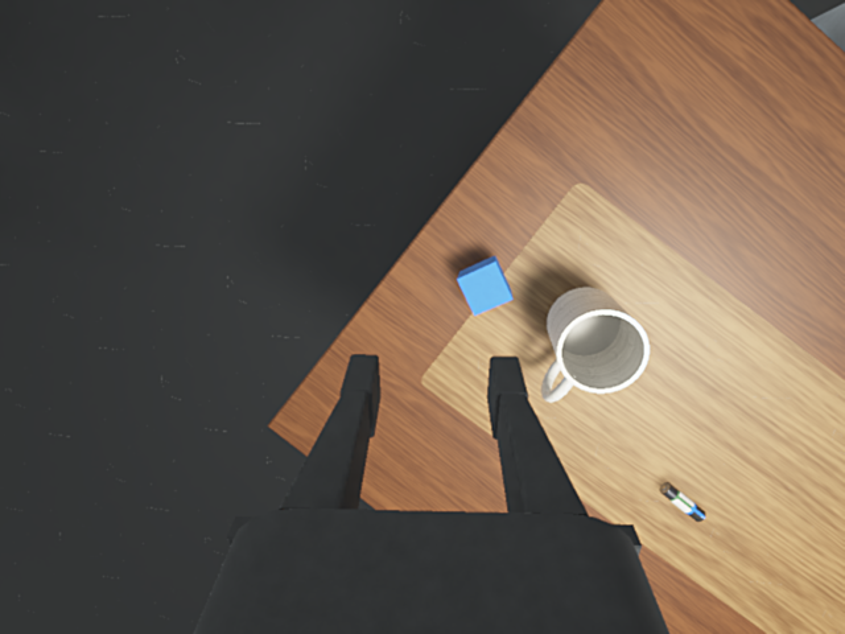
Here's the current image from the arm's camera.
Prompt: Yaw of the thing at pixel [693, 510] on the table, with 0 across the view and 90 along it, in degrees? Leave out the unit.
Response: 38

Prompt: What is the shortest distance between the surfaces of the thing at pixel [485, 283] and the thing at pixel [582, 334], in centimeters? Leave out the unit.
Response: 4.3

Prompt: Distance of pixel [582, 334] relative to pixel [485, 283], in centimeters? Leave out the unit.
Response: 11.8

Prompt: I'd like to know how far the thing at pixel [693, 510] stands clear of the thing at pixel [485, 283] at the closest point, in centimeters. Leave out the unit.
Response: 26.5

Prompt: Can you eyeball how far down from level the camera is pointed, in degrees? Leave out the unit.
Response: 72

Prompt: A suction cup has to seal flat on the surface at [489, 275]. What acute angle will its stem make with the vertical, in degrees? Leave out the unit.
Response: 1

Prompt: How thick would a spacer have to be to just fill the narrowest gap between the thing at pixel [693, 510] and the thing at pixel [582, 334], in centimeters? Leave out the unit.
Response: 16.1

